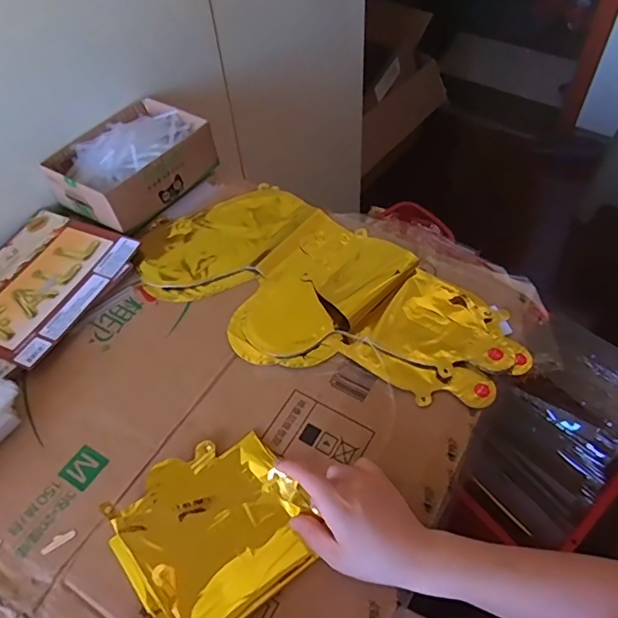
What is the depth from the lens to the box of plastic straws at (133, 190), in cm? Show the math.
Opposite edges: (67, 209), (204, 118)
True span parallel to the image plane ≈ 21.4 cm
Span in pixels = √((204 − 67)² + (209 − 118)²) = 164 px
Focal length ≈ 520 px
Depth = focal length × true span ÷ span in pixels = 520 × 21.4 ÷ 164 = 67.9 cm
